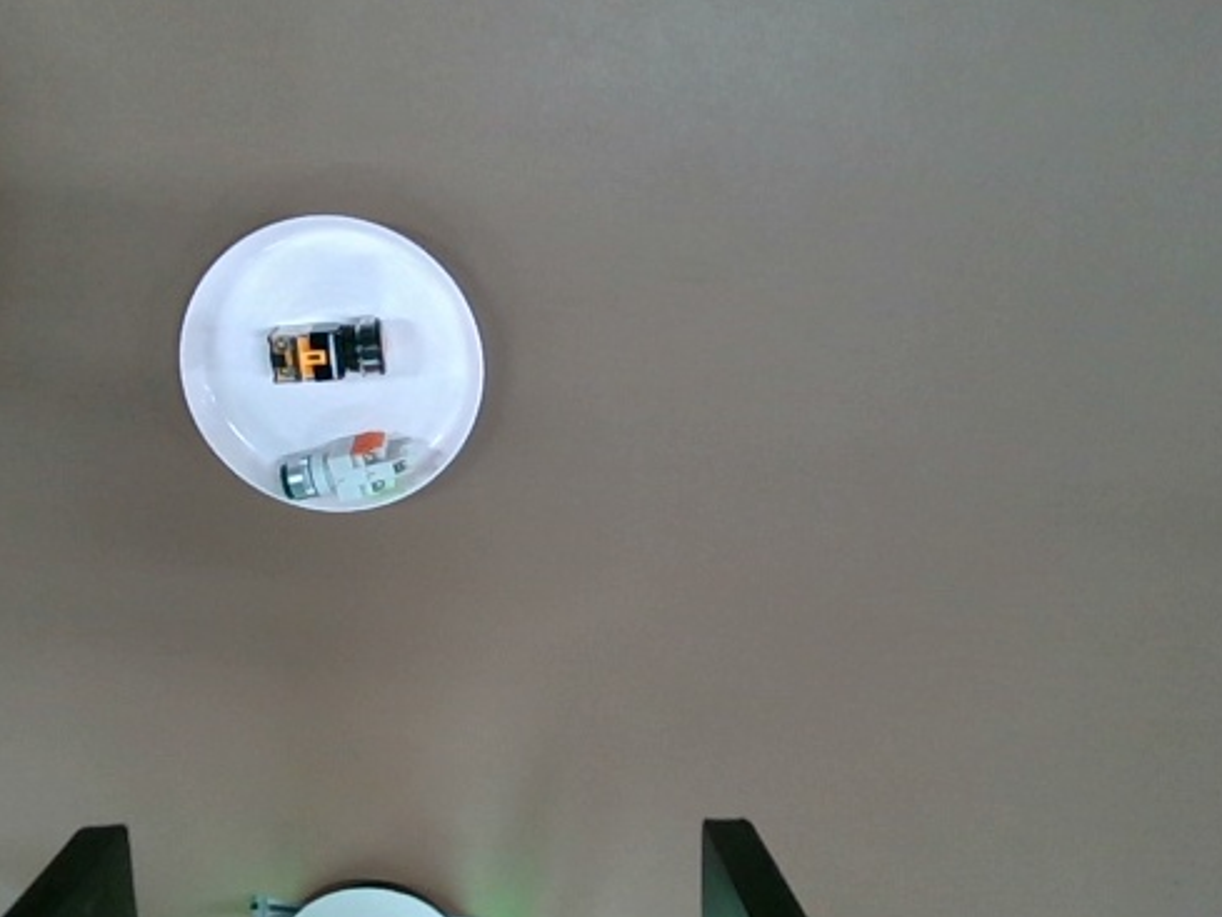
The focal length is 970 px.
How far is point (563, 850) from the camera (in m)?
0.742
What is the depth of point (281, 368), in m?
0.576
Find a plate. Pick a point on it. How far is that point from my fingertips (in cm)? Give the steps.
Where the fingertips would meet: at (417, 840), depth ≈ 16.4 cm
Plate: at (321, 266), depth ≈ 57.3 cm
Ahead = object depth − fingertip depth = 57.3 − 16.4 = 40.9 cm
Right of the fingertips ≈ -8.4 cm
Down from the fingertips ≈ -19.2 cm
Total distance = √(ahead² + right² + down²) = √(40.9² + (-8.4)² + (-19.2)²) = 46.0 cm
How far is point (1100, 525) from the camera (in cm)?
63.4
